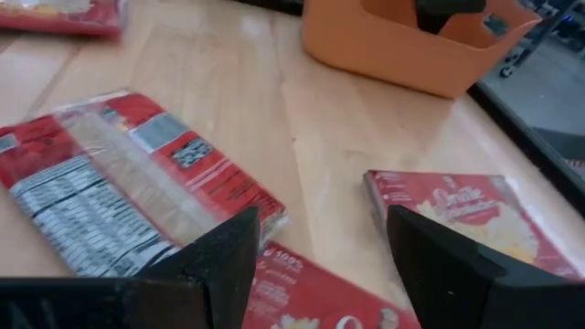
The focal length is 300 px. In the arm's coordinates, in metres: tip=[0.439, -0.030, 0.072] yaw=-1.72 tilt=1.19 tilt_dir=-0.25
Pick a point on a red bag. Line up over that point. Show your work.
Red bag: pixel (302, 292)
Going straight down, the gripper lands at: (284, 287)
Gap right in the image ≈ 0.009 m
Gap up in the image ≈ -0.002 m
Image right, in the arm's axes = (cos(yaw), sin(yaw)) = (cos(-1.72), sin(-1.72)) = (-0.149, -0.989)
Image up, in the arm's axes = (-sin(yaw), cos(yaw)) = (0.989, -0.149)
Move = gap right × image right + gap up × image up = 0.009 × (-0.149, -0.989) + (-0.002) × (0.989, -0.149) = (-0.003, -0.009) m
Goal = tip + move = (0.439, -0.030) + (-0.003, -0.009) = (0.436, -0.039) m
Distance to move = √((-0.003)² + (-0.009)²) = 0.009 m
Lined up already (within 0.02 m)? 0.009 < 0.02, so yes
